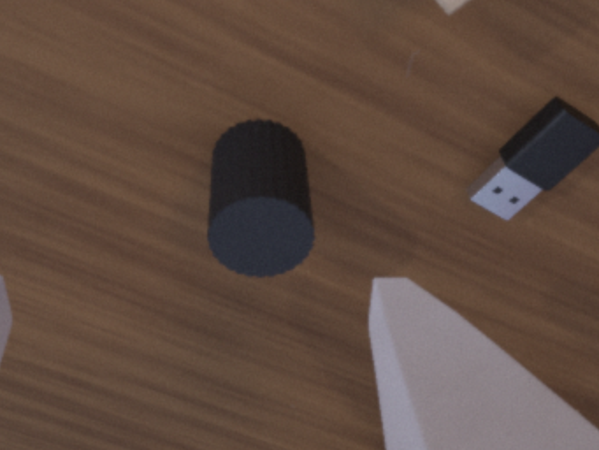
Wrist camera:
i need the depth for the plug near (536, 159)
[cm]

Estimated at 17.2 cm.

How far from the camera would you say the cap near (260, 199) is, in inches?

The camera is 5.8 in from the cap near (260, 199).

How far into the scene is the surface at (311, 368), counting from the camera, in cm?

Roughly 22.8 cm.

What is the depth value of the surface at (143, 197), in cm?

Depth: 18.3 cm.

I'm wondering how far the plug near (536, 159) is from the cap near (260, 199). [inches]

Close to 2.6 in.

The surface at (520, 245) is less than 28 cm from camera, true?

Yes

